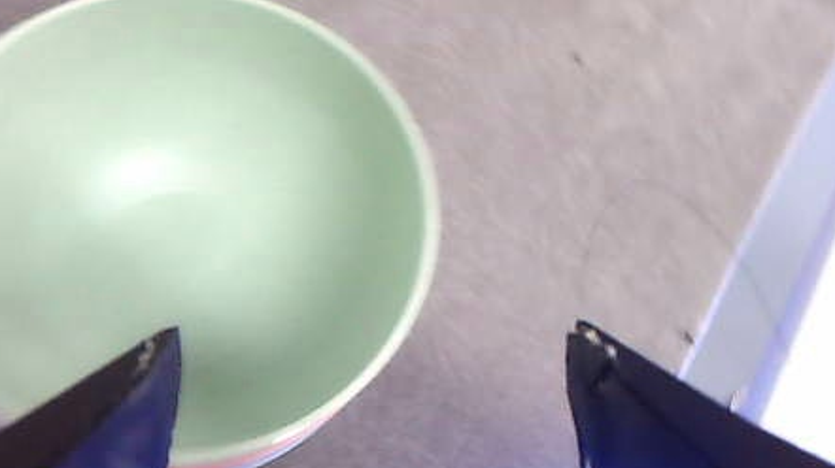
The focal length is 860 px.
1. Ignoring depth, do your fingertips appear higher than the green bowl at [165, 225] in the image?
no
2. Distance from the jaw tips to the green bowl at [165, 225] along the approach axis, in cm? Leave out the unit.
20.6
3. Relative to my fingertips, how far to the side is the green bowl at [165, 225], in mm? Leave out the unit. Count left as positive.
+85
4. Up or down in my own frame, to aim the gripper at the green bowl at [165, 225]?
down
